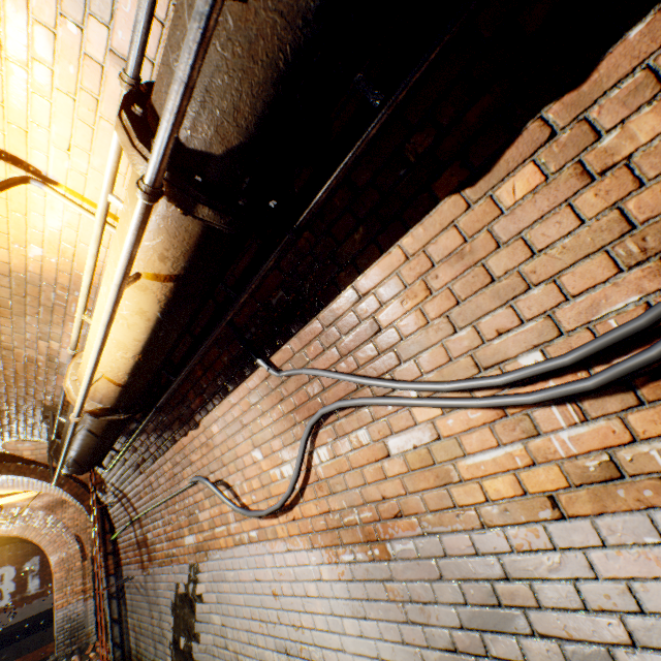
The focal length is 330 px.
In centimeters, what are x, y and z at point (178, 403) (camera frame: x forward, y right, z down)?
(317, -146, 70)

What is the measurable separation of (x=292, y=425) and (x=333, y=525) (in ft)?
2.10

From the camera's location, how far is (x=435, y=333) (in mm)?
1433

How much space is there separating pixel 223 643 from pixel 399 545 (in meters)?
2.75

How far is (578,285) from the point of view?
1073 millimetres

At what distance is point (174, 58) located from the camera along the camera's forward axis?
849 mm

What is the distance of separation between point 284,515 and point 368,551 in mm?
776

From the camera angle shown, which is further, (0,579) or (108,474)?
(0,579)

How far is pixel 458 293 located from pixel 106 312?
55.8 inches

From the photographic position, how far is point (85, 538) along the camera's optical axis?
35.1ft

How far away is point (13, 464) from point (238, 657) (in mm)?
6276

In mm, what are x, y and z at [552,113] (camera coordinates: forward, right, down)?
(1030, 691, -678)

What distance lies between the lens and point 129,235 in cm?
104

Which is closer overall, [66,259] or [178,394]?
[66,259]

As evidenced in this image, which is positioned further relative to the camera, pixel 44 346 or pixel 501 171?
pixel 44 346

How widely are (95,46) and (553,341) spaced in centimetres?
218

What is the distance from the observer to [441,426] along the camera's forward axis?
57.4 inches

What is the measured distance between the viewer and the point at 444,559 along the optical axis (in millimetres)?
1474

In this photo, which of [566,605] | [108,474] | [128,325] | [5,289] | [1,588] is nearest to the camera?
[566,605]

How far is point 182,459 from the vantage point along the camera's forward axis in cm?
357

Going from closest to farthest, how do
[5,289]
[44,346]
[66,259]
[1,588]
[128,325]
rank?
1. [128,325]
2. [66,259]
3. [5,289]
4. [44,346]
5. [1,588]

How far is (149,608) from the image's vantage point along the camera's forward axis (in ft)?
16.3

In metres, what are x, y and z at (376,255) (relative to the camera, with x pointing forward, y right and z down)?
(1.52, 0.21, -0.34)
